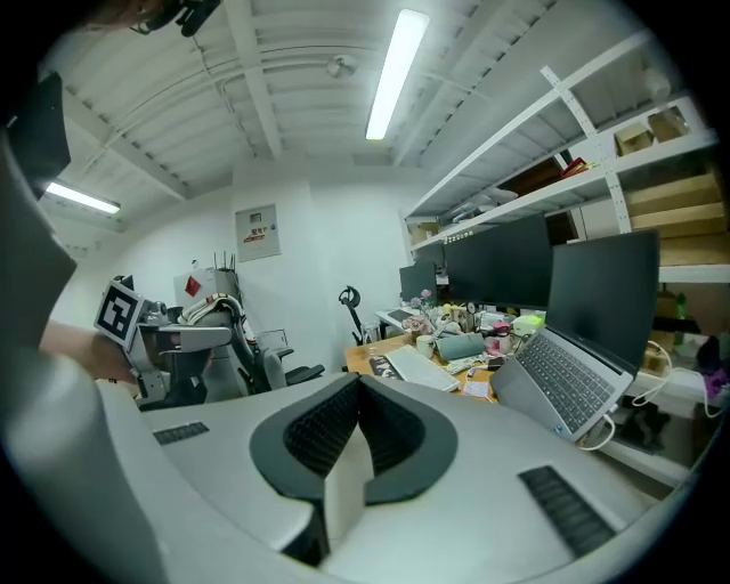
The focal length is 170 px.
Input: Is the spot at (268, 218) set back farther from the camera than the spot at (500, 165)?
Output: Yes
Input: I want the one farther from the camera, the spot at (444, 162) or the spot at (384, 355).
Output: The spot at (444, 162)
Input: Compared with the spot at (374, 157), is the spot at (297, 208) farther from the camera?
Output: No
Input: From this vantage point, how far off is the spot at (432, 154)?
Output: Around 6.1 ft
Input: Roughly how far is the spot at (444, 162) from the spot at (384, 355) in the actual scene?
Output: Around 7.6 ft
